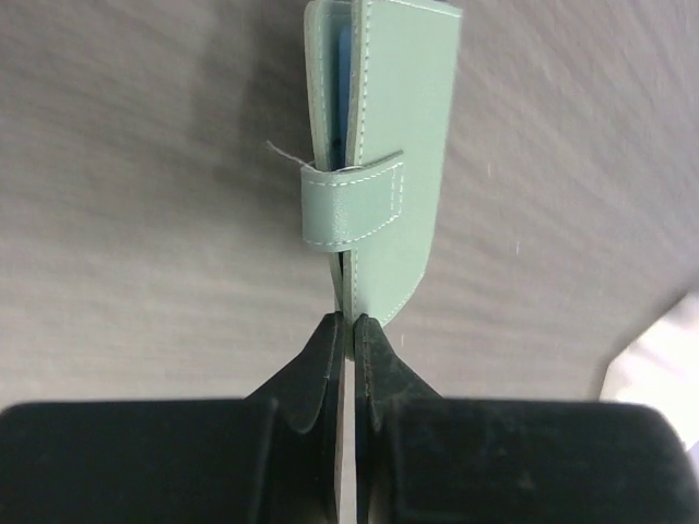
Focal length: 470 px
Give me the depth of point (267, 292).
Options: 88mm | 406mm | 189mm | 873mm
189mm
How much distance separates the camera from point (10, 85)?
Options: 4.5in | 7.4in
4.5in
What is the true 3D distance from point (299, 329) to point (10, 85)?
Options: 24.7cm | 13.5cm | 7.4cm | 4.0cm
13.5cm
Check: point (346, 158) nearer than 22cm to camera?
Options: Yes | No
Yes
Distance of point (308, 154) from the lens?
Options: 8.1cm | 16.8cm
16.8cm
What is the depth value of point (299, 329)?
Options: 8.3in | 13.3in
8.3in
